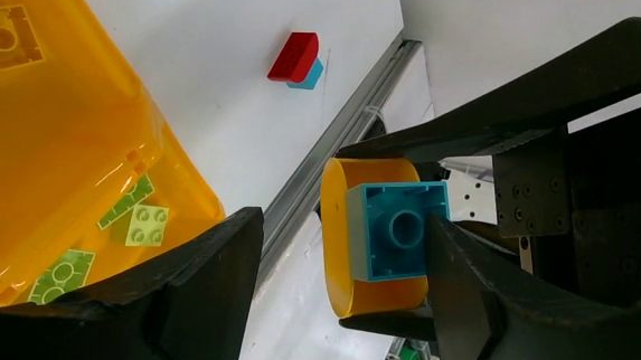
how far is the hand from the teal brick at pixel [397, 230] at the finger tips
about 2.1 centimeters

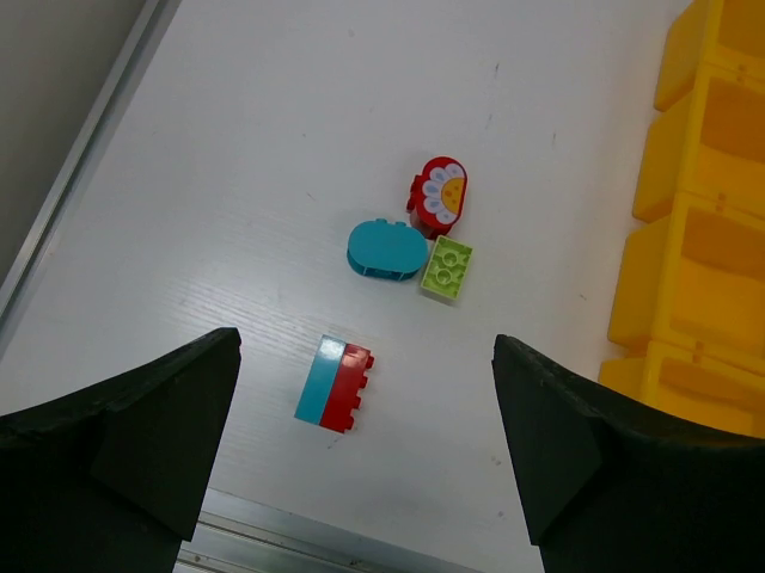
how far is the hand from the small light green square brick at pixel [447, 265] at the finger tips
about 24.2 centimeters

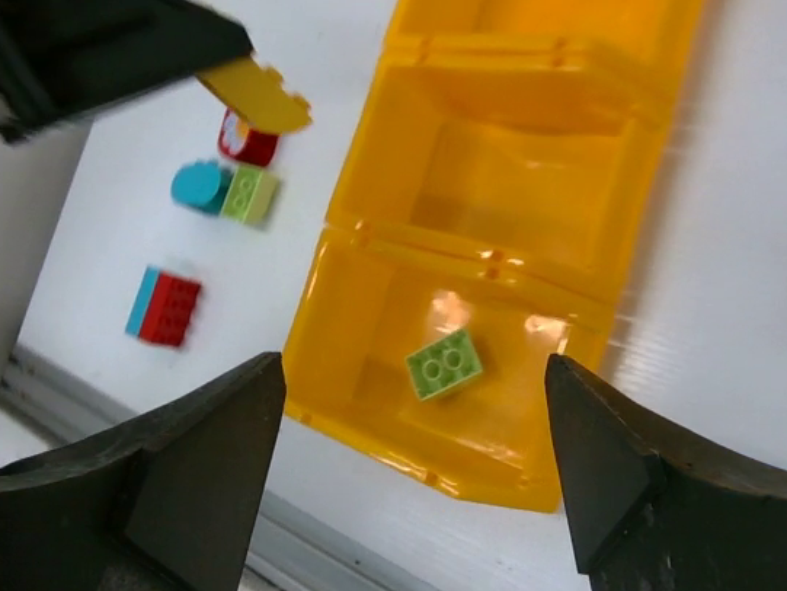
how far is the hand from the bin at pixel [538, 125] at the finger tips
about 27.8 centimeters

